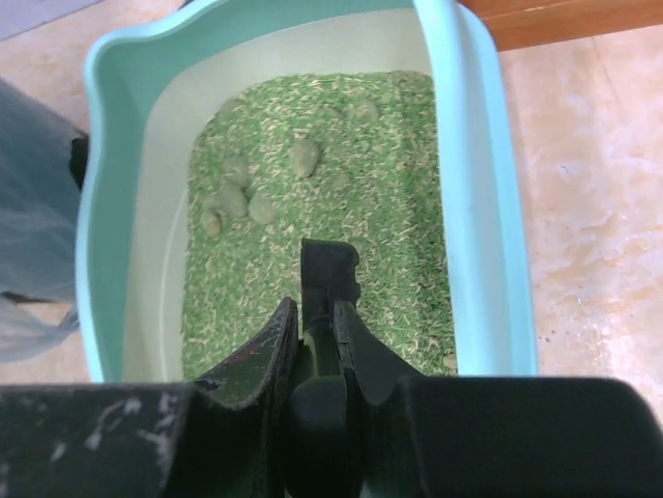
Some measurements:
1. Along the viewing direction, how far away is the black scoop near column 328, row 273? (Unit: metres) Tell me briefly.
The distance between the lens and the black scoop near column 328, row 273 is 0.182 metres.
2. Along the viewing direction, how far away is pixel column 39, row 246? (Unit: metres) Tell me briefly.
The distance between the lens and pixel column 39, row 246 is 0.306 metres.
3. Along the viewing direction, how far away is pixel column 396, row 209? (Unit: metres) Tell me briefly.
The distance between the lens and pixel column 396, row 209 is 0.361 metres.
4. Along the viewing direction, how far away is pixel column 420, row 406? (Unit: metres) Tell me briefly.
The distance between the lens and pixel column 420, row 406 is 0.037 metres.
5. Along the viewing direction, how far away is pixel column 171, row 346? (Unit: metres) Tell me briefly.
The distance between the lens and pixel column 171, row 346 is 0.401 metres.
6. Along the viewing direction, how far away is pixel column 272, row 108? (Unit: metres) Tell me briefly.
The distance between the lens and pixel column 272, row 108 is 0.404 metres.
